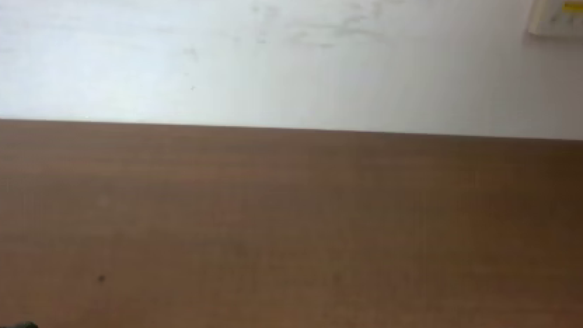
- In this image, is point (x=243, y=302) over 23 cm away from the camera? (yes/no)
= Yes
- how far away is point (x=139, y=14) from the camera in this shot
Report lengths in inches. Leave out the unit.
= 21.7
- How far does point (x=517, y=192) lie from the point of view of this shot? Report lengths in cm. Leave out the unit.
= 51.4
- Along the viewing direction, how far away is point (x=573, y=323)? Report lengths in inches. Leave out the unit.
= 13.5
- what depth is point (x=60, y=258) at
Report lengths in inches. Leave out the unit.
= 14.3
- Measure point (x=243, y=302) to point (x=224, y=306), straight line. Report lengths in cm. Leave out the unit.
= 1.4
